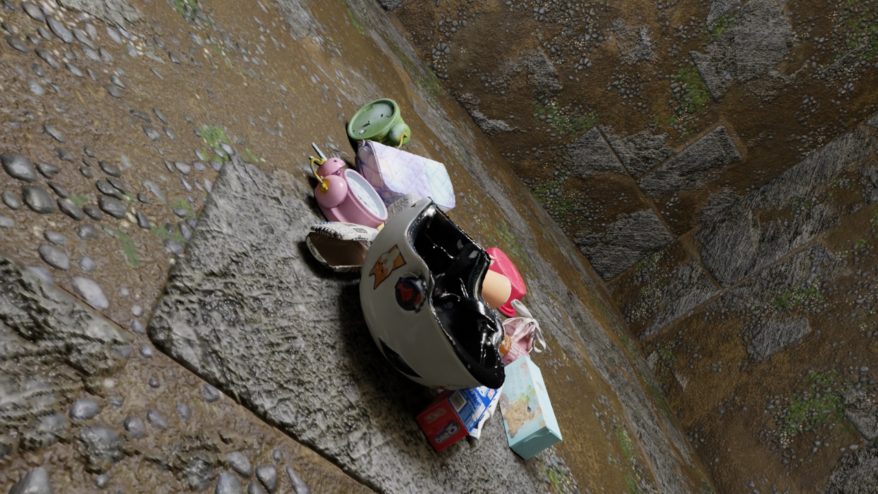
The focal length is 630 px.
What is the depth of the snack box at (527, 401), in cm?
108.4
